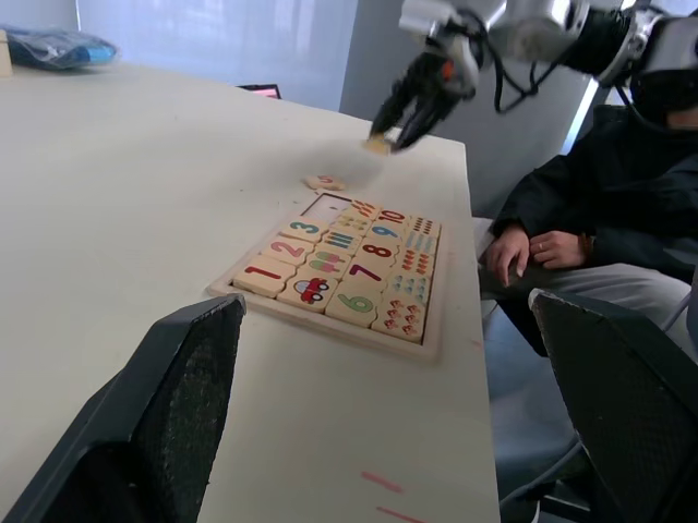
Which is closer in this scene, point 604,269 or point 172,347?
point 172,347

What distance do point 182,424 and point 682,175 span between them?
1.076m

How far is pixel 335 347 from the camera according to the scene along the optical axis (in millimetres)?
221

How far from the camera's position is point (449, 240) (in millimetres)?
375

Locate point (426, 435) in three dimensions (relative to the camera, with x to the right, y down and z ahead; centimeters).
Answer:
(3.3, 7.6, 18.4)

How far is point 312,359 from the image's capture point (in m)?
0.210

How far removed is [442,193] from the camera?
48.2 centimetres

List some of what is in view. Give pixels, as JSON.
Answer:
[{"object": "seated person", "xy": [594, 208]}]

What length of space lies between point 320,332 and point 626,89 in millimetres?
403

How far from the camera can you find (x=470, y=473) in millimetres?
171

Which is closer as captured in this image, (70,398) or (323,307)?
(70,398)

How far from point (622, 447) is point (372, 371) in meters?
0.146

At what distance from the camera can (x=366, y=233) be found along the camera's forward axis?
0.343m

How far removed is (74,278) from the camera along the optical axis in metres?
0.224

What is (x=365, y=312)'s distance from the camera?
24.8cm

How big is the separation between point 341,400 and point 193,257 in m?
0.137

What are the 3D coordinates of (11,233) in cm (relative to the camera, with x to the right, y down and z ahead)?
(-19.9, -1.4, 24.7)
